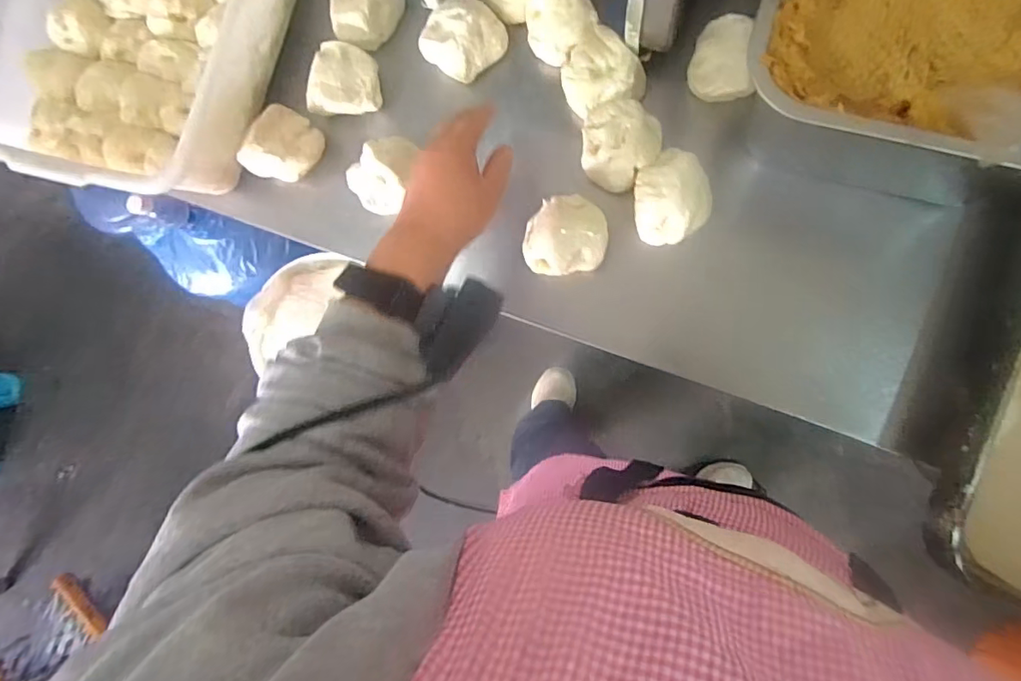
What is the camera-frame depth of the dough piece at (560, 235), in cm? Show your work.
Edge pixels: (523, 236), (609, 236)
True size parallel to the image plane ≈ 8.0 cm
Apparent size = 609 − 523 = 86 px
Focal length ≈ 530 px
Depth = focal length × true size ÷ apparent size = 530 × 8.0 ÷ 86 = 49.3 cm
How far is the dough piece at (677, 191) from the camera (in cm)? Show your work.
Edge pixels: (671, 147), (671, 246)
True size parallel to the image plane ≈ 9.1 cm
Apparent size = 246 − 147 = 99 px
Depth = focal length × true size ÷ apparent size = 530 × 9.1 ÷ 99 = 48.7 cm
